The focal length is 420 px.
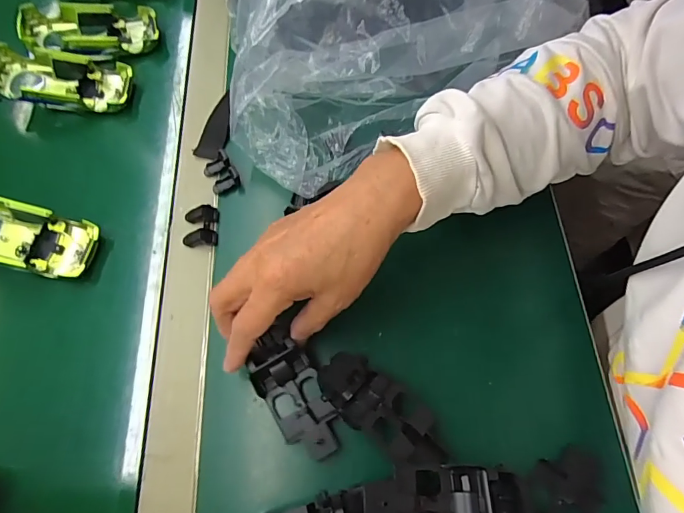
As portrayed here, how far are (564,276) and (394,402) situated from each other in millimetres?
189

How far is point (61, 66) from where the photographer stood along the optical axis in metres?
0.443

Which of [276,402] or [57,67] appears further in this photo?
[57,67]

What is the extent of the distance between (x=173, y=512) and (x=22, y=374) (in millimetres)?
167

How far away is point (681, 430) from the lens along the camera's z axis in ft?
0.665

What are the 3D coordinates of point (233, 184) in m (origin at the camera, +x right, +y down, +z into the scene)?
(-0.100, -0.066, 0.382)

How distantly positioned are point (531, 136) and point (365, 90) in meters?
0.170

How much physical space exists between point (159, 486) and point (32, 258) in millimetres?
224

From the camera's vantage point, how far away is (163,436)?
31.2 cm

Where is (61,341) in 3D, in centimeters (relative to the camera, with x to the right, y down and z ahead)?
(-23.5, 7.1, 34.9)

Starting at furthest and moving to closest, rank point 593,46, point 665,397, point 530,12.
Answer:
point 530,12, point 593,46, point 665,397

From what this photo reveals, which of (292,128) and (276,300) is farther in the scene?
(292,128)

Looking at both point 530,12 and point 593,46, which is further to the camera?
point 530,12

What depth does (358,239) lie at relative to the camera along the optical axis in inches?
10.11

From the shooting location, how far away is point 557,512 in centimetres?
27.5

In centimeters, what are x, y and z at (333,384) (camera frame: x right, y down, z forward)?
(-0.6, 9.1, 29.5)

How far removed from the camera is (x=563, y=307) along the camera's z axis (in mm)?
359

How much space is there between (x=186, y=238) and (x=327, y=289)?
168 mm

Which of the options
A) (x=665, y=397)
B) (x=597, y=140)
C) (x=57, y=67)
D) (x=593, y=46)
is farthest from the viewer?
(x=57, y=67)

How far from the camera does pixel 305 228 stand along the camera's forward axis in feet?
0.872

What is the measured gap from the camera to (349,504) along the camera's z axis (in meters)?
0.273

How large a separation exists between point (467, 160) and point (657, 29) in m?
0.130

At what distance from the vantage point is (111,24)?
475 millimetres
